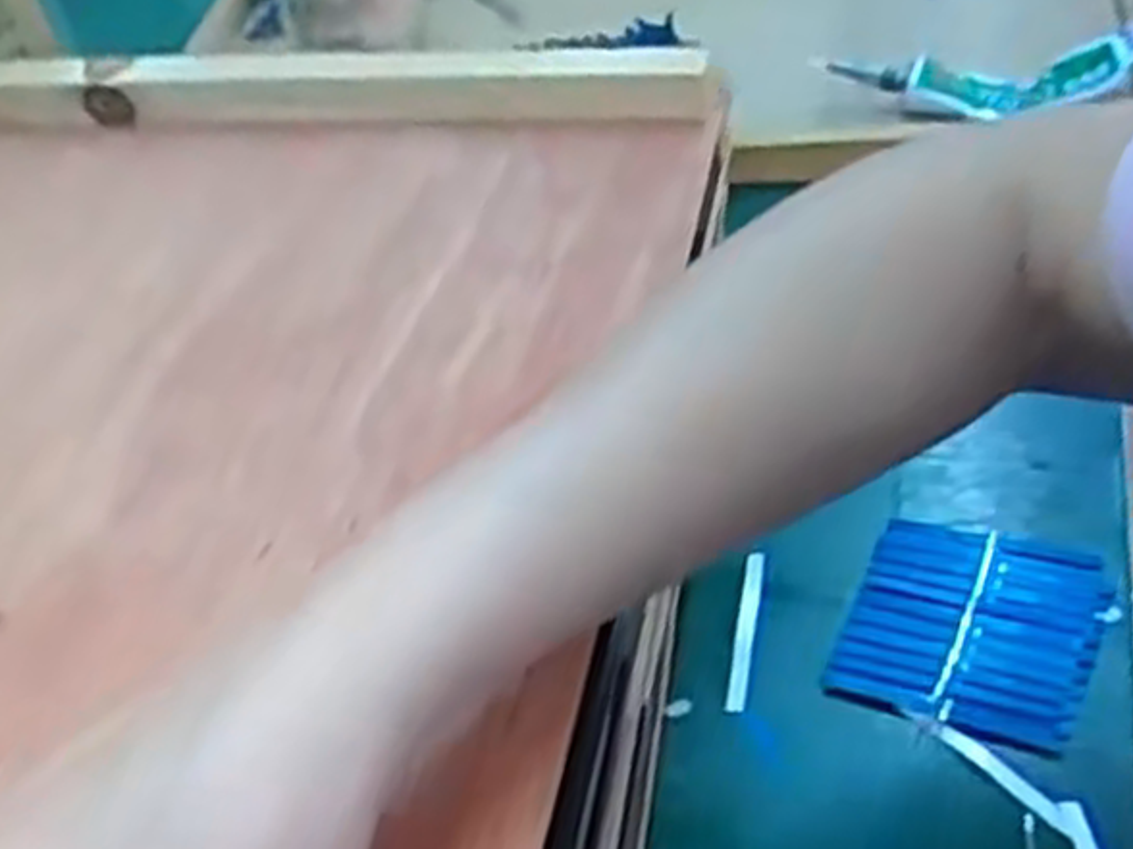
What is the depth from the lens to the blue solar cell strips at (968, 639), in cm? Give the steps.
Edge pixels: (855, 595), (1094, 667)
Real size parallel to the image plane ≈ 7.8 cm
Apparent size = sqrt((1094 - 855)^2 + (667 - 595)^2) = 250 px
Focal length ≈ 1500 px
Depth = focal length * real size / apparent size = 1500 * 7.8 / 250 = 46.8 cm
